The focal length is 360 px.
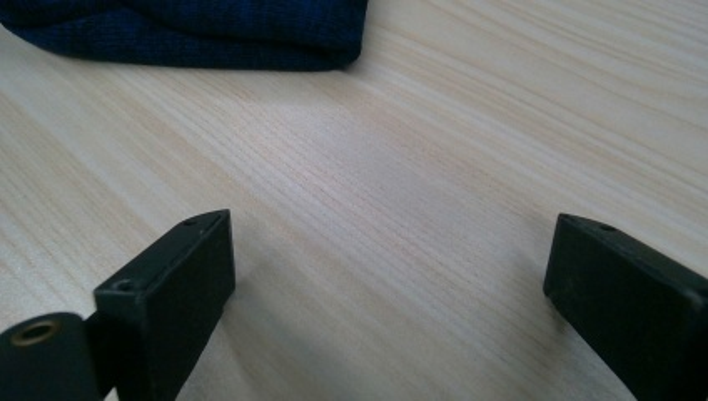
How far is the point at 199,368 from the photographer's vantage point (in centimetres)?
9.4

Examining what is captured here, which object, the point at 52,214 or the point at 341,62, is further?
the point at 341,62

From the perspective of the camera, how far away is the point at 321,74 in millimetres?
140

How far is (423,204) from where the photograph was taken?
0.115 metres

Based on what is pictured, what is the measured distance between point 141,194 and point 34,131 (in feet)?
0.170

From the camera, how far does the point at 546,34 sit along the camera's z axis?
0.497 feet

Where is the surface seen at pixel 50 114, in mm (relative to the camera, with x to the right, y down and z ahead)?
(-110, -32, 131)

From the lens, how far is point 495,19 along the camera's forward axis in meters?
0.156

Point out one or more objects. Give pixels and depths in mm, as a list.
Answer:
- garment (251, 32): 130 mm

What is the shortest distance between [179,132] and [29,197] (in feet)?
0.165

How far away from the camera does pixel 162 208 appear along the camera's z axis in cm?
11.4

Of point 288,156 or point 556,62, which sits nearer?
point 288,156

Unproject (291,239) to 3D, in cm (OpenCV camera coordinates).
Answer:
(-1.8, 1.2, 11.0)

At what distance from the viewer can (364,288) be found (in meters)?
0.103

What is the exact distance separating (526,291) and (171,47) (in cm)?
14.9

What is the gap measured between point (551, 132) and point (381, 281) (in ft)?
0.269

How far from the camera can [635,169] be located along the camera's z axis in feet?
0.398
